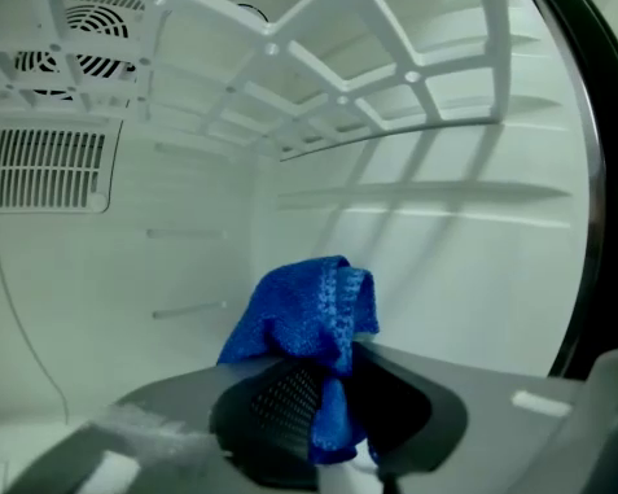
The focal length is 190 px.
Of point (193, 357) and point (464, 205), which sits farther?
point (193, 357)

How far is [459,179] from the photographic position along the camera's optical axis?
2.60 inches

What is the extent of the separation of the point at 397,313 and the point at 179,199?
6.24 inches

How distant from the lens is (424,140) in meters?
0.075

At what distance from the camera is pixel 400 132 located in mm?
85

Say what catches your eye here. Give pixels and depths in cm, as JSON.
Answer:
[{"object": "blue cloth", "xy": [303, 314], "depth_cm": 8.1}]

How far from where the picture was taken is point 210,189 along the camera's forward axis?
14.2cm

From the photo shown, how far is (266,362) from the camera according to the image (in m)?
0.073

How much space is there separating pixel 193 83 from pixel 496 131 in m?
0.187

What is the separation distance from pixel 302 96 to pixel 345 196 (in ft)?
0.328

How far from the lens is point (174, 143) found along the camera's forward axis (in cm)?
11.8

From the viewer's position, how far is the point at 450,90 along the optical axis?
0.206 feet

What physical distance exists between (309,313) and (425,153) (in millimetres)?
89

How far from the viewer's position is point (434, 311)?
76 mm

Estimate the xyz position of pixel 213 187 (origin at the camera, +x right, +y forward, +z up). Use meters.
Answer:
(-0.075, 0.143, 0.046)

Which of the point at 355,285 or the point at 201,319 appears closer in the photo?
the point at 355,285

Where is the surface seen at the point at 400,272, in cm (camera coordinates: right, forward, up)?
(4.4, 8.8, -1.3)

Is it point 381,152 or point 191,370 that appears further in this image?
point 191,370
